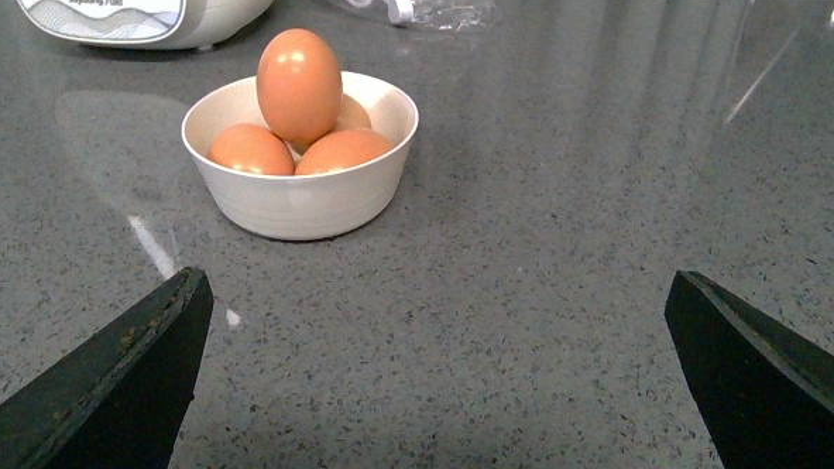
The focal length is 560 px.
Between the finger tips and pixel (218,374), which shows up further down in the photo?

pixel (218,374)

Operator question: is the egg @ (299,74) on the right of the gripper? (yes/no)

no

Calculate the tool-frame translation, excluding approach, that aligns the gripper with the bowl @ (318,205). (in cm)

3.8 centimetres to the left and 7.4 centimetres down

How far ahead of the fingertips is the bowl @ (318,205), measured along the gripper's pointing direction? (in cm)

13.2 centimetres

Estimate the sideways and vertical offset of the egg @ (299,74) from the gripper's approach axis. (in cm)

4.8 centimetres to the left and 2.8 centimetres down

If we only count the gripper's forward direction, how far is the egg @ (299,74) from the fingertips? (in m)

0.172 metres

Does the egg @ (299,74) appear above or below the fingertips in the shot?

above

